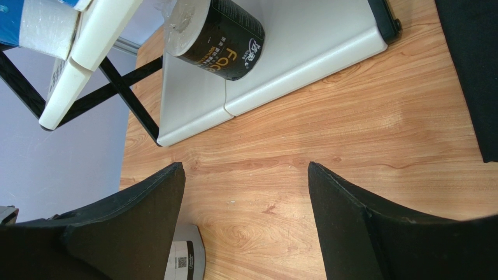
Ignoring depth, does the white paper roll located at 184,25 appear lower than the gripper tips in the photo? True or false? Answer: False
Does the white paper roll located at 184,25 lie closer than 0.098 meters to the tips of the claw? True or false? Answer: False
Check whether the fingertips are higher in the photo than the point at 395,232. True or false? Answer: True
